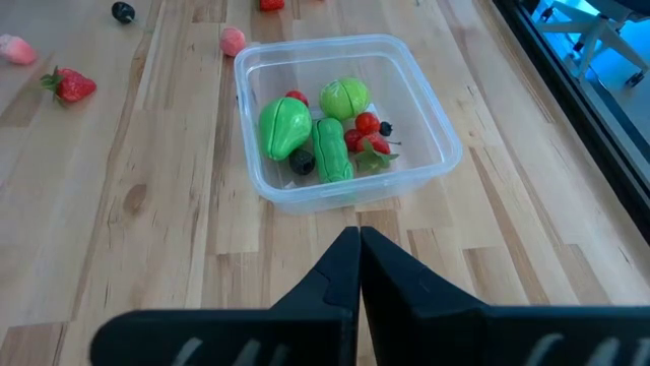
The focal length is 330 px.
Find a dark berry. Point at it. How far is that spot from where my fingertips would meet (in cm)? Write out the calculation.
Where the fingertips would meet: pixel (362, 241), depth ≈ 10.9 cm
Dark berry: pixel (301, 159), depth ≈ 31.5 cm
Forward = object depth - fingertip depth = 31.5 - 10.9 = 20.6 cm
Right of the fingertips ≈ -3.9 cm
Down from the fingertips ≈ -4.3 cm
Straight-line distance = √(forward² + right² + down²) = √(20.6² + (-3.9)² + (-4.3)²) = 21.4 cm
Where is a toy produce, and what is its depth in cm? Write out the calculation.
Location: (285, 118)
Edge pixels: (285, 98), (285, 158)
Size in the image = 158 - 98 = 60 px
Actual size ≈ 5.6 cm
Depth = focal length × actual size / size in the image = 330 × 5.6 / 60 = 30.8 cm
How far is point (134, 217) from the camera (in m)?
0.287
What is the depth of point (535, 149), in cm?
36.8
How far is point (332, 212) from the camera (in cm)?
30.7
